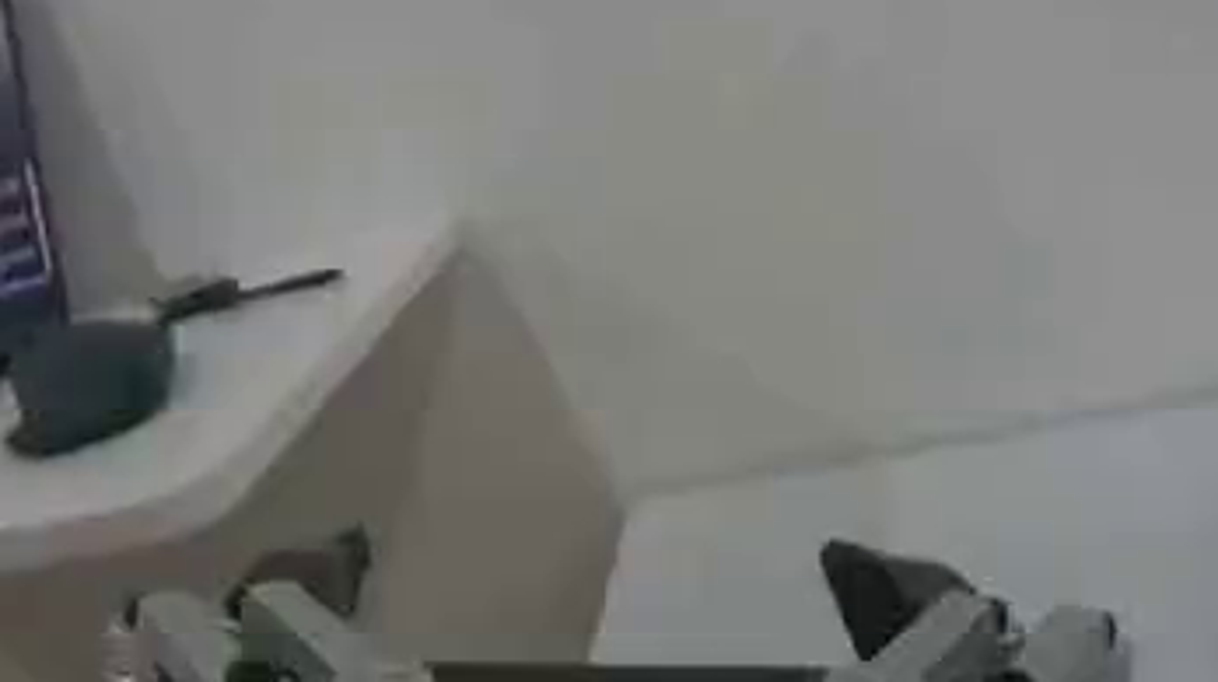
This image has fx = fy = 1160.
Can the hand, opened 3 centimeters, get around the dark mouse? Write 1 for yes and 0 for no. 0
